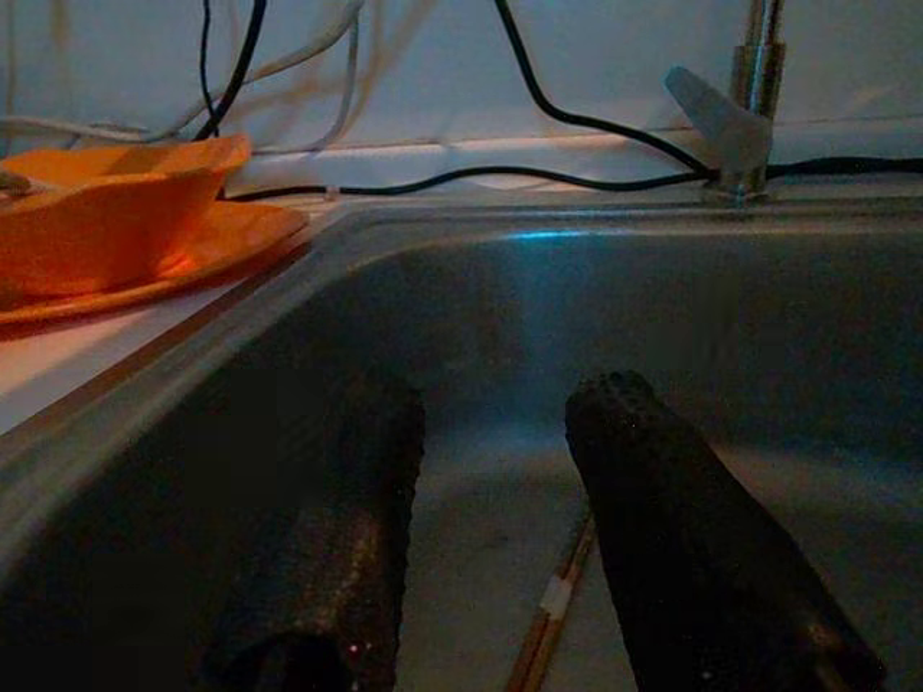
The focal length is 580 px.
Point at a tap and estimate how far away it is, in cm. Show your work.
Pixel: (736, 123)
Opposite edges: (668, 88), (777, 104)
Span in pixels = sqrt((777 - 668)^2 + (104 - 88)^2) = 110 px
True span: about 6.3 cm
Distance = focal length * true span / span in pixels = 580 * 6.3 / 110 = 33.2 cm
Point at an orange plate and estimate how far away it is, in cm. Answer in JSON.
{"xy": [235, 231], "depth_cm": 35.7}
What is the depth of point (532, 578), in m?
0.320
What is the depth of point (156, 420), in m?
0.203
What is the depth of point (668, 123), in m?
0.388
